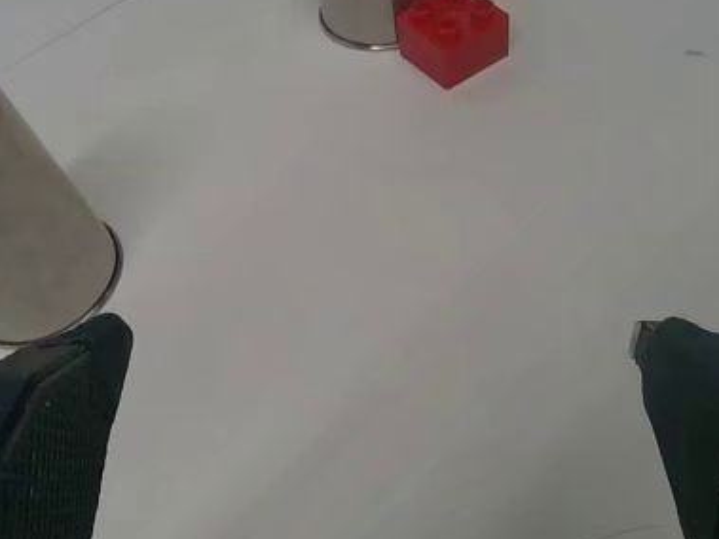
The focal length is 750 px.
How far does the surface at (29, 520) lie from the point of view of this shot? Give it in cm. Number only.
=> 6.7
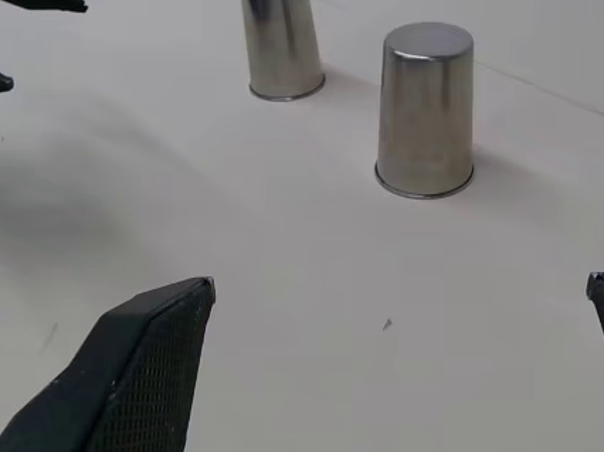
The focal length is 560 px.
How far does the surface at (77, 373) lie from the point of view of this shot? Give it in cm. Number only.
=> 6.8
